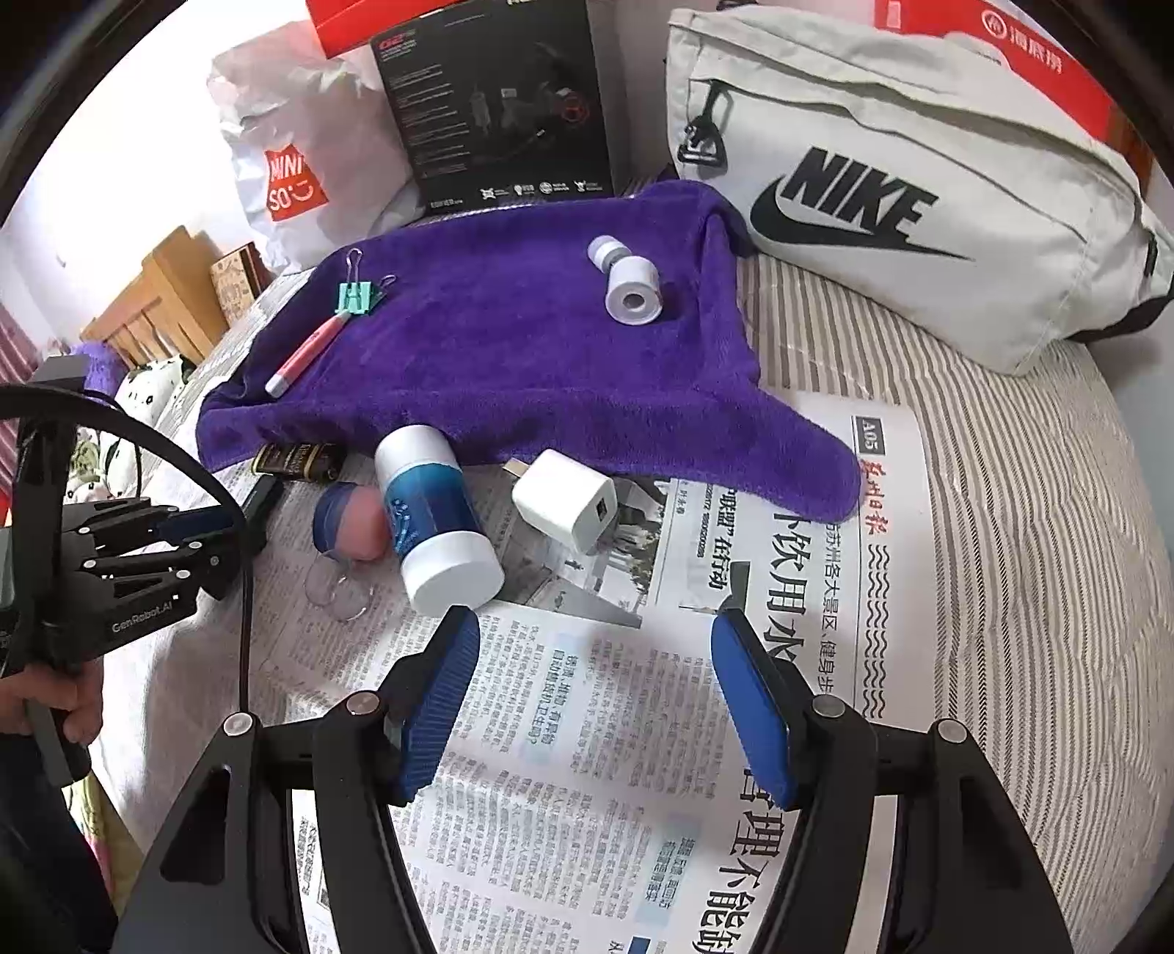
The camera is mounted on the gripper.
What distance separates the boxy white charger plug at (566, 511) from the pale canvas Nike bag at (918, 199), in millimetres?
Just about 253 millimetres.
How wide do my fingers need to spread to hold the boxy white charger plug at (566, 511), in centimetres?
It's about 3.8 centimetres across.
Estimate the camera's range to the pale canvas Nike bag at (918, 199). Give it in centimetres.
About 15.9 centimetres from the camera.
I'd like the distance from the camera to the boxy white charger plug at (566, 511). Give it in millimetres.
Approximately 156 millimetres.
